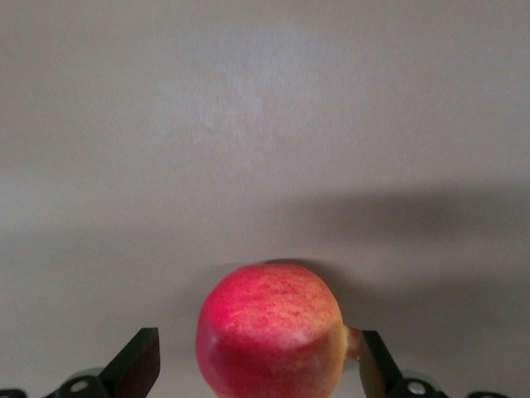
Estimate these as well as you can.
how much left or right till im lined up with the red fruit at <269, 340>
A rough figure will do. Right 4 millimeters.
